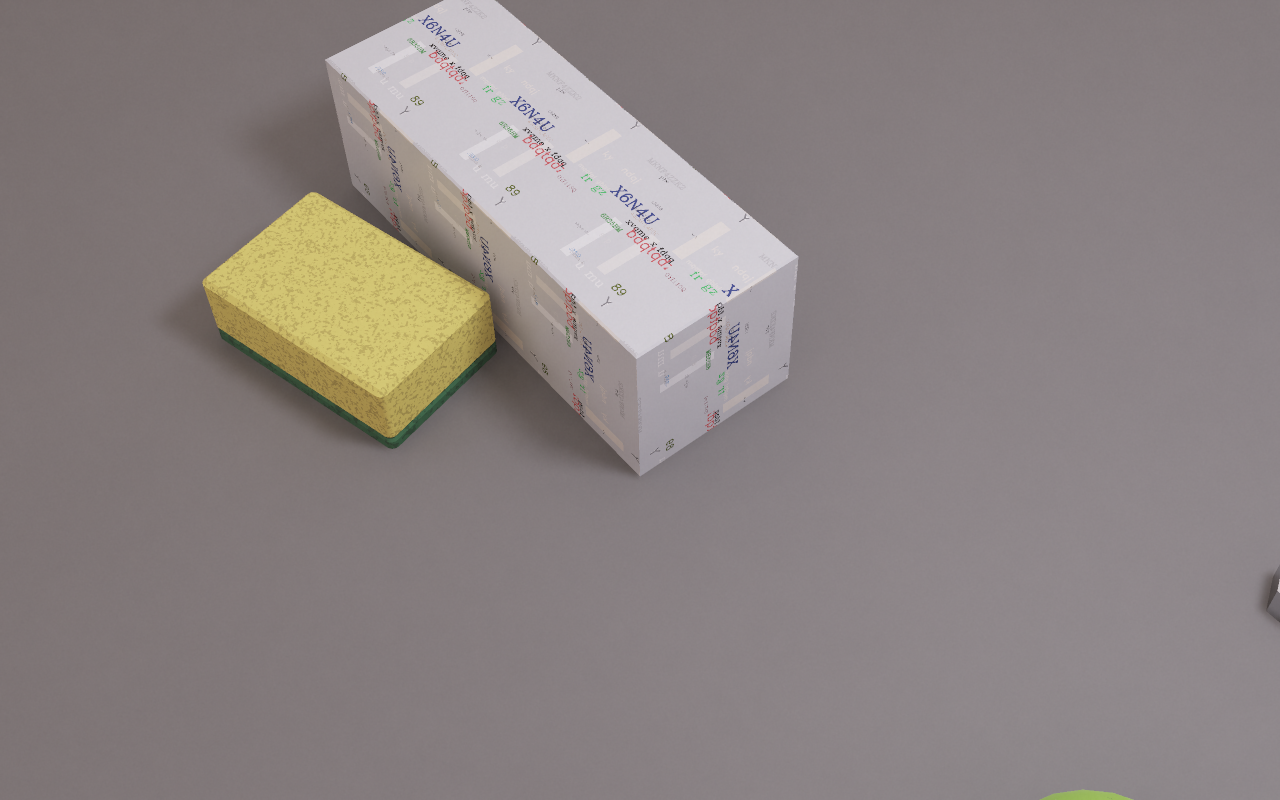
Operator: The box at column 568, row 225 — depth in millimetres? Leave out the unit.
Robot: 583
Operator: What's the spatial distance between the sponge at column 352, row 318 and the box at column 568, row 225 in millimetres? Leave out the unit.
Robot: 90
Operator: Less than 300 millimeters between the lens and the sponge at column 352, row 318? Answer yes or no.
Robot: No.
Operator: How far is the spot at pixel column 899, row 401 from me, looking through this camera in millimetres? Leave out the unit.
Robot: 620
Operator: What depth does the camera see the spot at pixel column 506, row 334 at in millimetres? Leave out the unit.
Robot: 637
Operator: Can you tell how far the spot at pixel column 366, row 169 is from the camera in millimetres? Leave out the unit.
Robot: 670
